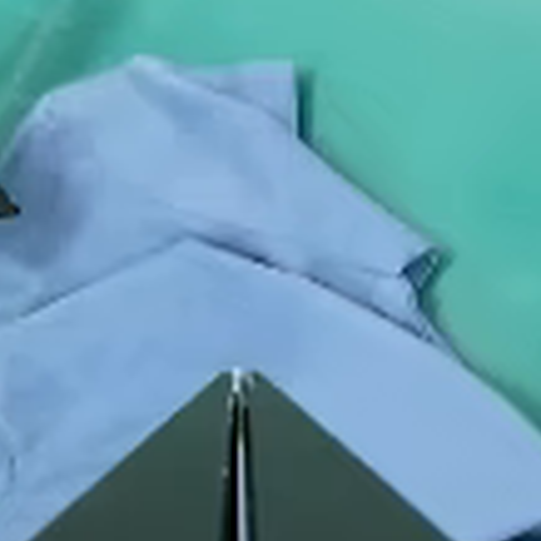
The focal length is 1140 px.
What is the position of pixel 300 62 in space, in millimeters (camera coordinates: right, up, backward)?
(16, 110, -601)

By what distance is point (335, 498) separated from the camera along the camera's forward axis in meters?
0.125

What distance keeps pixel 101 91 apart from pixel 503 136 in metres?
0.216

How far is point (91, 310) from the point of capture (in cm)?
58.1

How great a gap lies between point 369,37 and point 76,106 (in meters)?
0.163

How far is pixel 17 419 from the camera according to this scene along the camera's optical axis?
1.901 ft

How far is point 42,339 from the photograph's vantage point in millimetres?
584

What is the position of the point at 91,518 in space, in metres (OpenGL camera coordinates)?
(-0.018, -0.026, -0.117)

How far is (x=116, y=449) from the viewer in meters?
0.556

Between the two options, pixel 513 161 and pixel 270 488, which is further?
pixel 513 161

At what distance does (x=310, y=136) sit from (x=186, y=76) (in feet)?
0.256

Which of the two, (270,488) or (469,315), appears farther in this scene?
(469,315)

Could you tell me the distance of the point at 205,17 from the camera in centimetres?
62.7

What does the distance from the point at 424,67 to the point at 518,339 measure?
0.149 m

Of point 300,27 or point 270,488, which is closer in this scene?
point 270,488

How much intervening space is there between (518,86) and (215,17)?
0.559ft

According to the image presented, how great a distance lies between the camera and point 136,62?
0.617 meters

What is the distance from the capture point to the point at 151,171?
593 millimetres

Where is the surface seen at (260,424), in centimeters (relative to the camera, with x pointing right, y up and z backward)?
(-0.1, -2.0, -14.9)

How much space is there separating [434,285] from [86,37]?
25.3cm

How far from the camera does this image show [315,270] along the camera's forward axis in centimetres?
55.7
